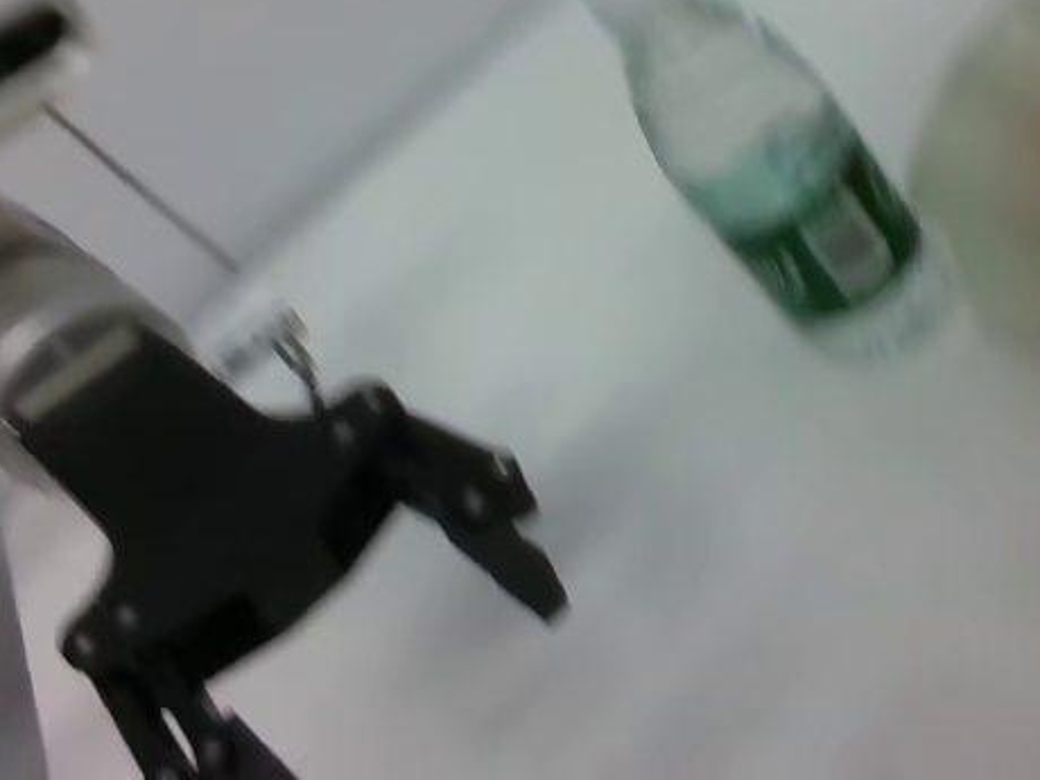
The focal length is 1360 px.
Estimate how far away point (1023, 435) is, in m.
0.424
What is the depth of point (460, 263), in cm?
70.7
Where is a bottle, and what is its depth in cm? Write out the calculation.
Location: (751, 136)
Endpoints: (690, 200), (824, 89)
Size in the image = √((824 - 690)² + (200 - 89)²) = 174 px
Actual size ≈ 5.5 cm
Depth = focal length · actual size / size in the image = 1360 · 5.5 / 174 = 43.0 cm
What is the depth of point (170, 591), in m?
0.324
